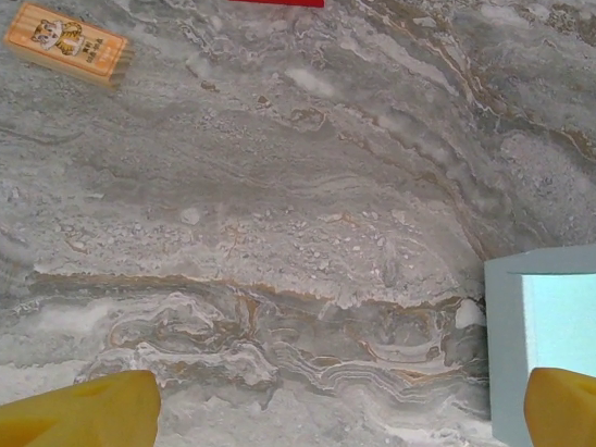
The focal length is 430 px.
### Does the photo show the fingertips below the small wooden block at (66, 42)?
yes

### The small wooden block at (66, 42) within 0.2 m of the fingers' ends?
no

